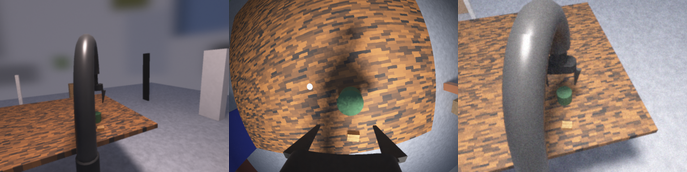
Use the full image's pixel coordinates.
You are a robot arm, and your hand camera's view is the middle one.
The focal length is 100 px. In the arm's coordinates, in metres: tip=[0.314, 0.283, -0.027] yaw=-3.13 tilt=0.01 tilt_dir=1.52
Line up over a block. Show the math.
Block: at (353, 136)
Where the gripper would land: (347, 111)
Gap right in the picture ≈ 0.014 m
Gap up in the picture ≈ -0.099 m
Picture right, in the arm's axes = (cos(yaw), sin(yaw)) = (cos(-3.13), sin(-3.13)) = (-1.000, -0.012)
Picture up, in the arm's axes = (-sin(yaw), cos(yaw)) = (0.012, -1.000)
Move = gap right * picture right + gap up * picture up = 0.014 * (-1.000, -0.012) + (-0.099) * (0.012, -1.000) = (-0.015, 0.099) m
New position = tip + move = (0.314, 0.283) + (-0.015, 0.099) = (0.299, 0.382) m
Distance to move = sqrt((-0.015)^2 + 0.099^2) = 0.100 m
Lined up before the move (within 0.02 m)? 0.100 >= 0.02, so no
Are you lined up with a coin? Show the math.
Coin: at (310, 86)
Where the gripper would land: (347, 111)
Gap right in the picture ≈ -0.111 m
Gap up in the picture ≈ 0.051 m
Picture right, in the arm's axes = (cos(yaw), sin(yaw)) = (cos(-3.13), sin(-3.13)) = (-1.000, -0.012)
Picture up, in the arm's axes = (-sin(yaw), cos(yaw)) = (0.012, -1.000)
Move = gap right * picture right + gap up * picture up = -0.111 * (-1.000, -0.012) + 0.051 * (0.012, -1.000) = (0.112, -0.050) m
New position = tip + move = (0.314, 0.283) + (0.112, -0.050) = (0.426, 0.233) m
Distance to move = sqrt(0.112^2 + (-0.050)^2) = 0.123 m
Lined up (within 0.02 m)? 0.123 >= 0.02, so no
